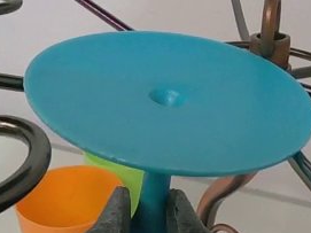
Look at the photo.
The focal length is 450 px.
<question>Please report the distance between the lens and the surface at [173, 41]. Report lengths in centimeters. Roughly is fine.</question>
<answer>14 cm from the camera.</answer>
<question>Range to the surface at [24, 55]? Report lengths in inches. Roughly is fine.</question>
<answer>Maybe 28 in.</answer>
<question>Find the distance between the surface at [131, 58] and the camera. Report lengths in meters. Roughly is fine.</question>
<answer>Looks like 0.13 m.</answer>
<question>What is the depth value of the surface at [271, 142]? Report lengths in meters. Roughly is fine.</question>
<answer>Roughly 0.10 m from the viewpoint.</answer>
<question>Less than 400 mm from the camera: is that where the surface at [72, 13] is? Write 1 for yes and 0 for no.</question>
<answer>0</answer>
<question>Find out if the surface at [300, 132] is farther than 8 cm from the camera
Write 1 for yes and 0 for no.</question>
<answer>1</answer>
